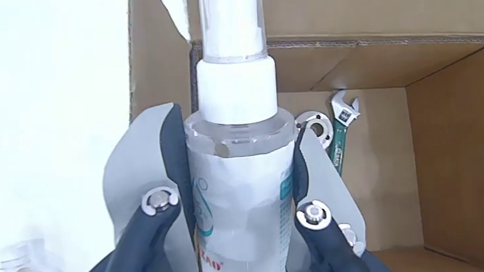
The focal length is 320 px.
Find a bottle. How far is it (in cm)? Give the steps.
Location: (240, 140)
Edge pixels: (189, 156), (294, 144)
Apparent span = √((294 - 189)² + (156 - 144)²) = 106 px
Real span ≈ 3.5 cm
Depth = focal length × real span / apparent span = 320 × 3.5 / 106 = 10.6 cm
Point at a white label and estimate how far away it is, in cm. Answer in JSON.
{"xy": [243, 196], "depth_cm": 10.5}
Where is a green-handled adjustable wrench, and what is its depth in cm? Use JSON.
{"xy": [347, 113], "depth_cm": 35.8}
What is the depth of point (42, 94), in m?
0.394
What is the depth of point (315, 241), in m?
0.079
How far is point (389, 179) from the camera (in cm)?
36.7
